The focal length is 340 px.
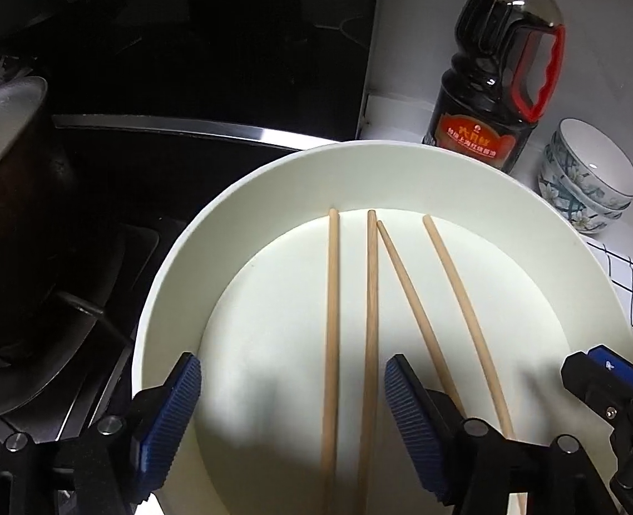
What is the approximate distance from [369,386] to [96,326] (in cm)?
16.1

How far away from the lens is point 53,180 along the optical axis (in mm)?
145

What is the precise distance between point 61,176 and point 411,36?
35.3cm

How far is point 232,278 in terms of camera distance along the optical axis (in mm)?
214

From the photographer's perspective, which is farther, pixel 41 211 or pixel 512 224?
pixel 512 224

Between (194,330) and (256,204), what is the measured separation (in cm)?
8.4

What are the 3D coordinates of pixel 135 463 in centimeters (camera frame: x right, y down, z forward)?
(-4.2, 4.8, 6.1)

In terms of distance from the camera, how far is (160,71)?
314 mm

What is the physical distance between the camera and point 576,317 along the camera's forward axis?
200mm

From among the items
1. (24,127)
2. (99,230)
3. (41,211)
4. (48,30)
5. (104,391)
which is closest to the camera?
(24,127)

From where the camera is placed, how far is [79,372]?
177 mm

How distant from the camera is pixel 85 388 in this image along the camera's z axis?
17.6 cm

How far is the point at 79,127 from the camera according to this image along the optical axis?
1.212 feet

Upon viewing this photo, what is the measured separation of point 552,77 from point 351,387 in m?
0.286

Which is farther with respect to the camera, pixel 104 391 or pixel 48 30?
pixel 48 30

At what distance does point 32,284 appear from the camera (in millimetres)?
139

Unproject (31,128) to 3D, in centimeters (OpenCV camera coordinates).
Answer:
(-13.9, -6.6, 11.6)

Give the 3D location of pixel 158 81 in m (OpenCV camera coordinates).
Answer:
(-0.177, -0.205, 0.325)

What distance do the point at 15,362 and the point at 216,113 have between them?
0.314m

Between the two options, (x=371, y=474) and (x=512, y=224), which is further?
(x=512, y=224)

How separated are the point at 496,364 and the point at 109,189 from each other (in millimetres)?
375

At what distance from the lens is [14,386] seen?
0.137 metres

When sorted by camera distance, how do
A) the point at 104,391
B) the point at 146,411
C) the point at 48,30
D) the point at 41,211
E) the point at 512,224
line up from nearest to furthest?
1. the point at 146,411
2. the point at 41,211
3. the point at 104,391
4. the point at 512,224
5. the point at 48,30
